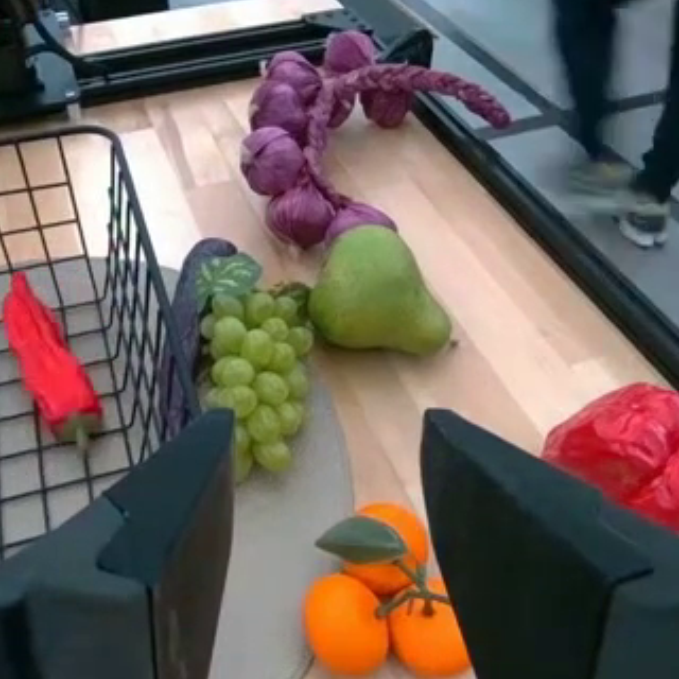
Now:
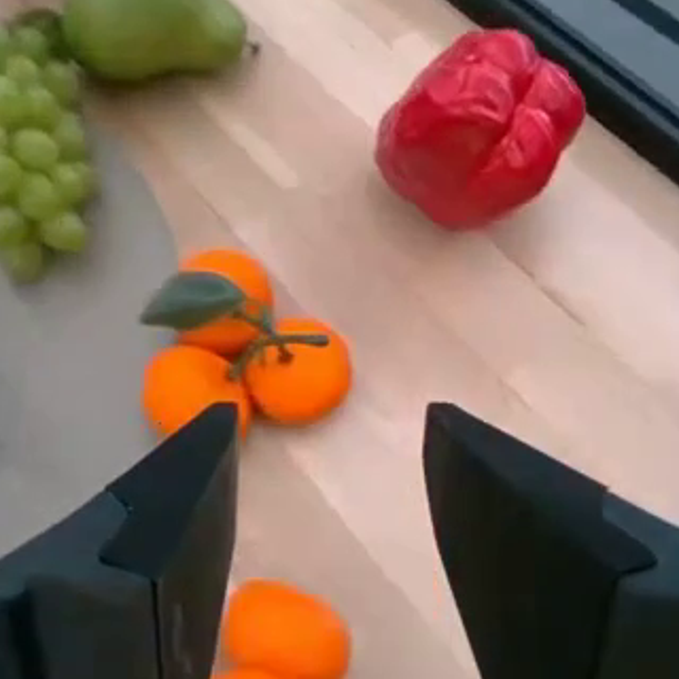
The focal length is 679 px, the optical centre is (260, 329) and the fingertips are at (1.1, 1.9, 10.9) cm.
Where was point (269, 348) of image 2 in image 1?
[417, 600]
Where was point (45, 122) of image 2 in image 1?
[282, 368]
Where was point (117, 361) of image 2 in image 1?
[286, 568]
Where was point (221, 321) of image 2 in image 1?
[382, 564]
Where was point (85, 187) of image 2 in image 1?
[298, 424]
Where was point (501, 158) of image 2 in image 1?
[651, 494]
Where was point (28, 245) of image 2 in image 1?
[245, 458]
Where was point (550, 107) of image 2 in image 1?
out of view
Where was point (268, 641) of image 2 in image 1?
out of view
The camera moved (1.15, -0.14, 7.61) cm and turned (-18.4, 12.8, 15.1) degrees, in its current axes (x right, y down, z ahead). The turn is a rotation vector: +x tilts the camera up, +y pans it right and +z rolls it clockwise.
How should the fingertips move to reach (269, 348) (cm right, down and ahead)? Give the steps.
Match in image 1: (417, 600)
Lens distortion: small
With the camera's turn undone = (417, 600) rotated by (18.4, -12.8, -15.1) degrees = (290, 340)
Disparity in x = 290 − 269 = 21 px
Pixels from centre = 290 − 260 = 30 px
Depth = (focal length × move right − pixels from centre × move ahead) ÷ disparity = (679 × 1.15 − 30 × 7.61) ÷ 21 = (780.85 − 228.3) ÷ 21 = 552.55 ÷ 21 = 26.3 cm
Right of the camera = (x − centre x) × depth ÷ focal length = (269 − 260) × 26.3 ÷ 679 = 0.3 cm
Down from the camera = (y − centre y) × depth ÷ focal length = (348 − 329) × 26.3 ÷ 679 = 0.7 cm
Offset = (right, down, depth) − fingertips = (0.3, 0.7, 26.3) − (1.1, 1.9, 10.9) = (-0.8, -1.2, 15.4) cm
Is that point where the fingertips would close? no
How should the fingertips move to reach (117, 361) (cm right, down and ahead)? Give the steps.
Match in image 1: (286, 568)
Lens distortion: small
With the camera's turn undone = (286, 568) rotated by (18.4, -12.8, -15.1) degrees = (167, 349)
Disparity in x = 167 − 117 = 50 px
Pixels from centre = 167 − 260 = -93 px
Depth = (focal length × move right − pixels from centre × move ahead) ÷ disparity = (679 × 1.15 − (-93) × 7.61) ÷ 50 = (780.85 − (-707.73)) ÷ 50 = 1488.58 ÷ 50 = 29.8 cm
Right of the camera = (x − centre x) × depth ÷ focal length = (117 − 260) × 29.8 ÷ 679 = -6.3 cm
Down from the camera = (y − centre y) × depth ÷ focal length = (361 − 329) × 29.8 ÷ 679 = 1.4 cm
Offset = (right, down, depth) − fingertips = (-6.3, 1.4, 29.8) − (1.1, 1.9, 10.9) = (-7.4, -0.5, 18.9) cm
Is that point where the fingertips would close? no
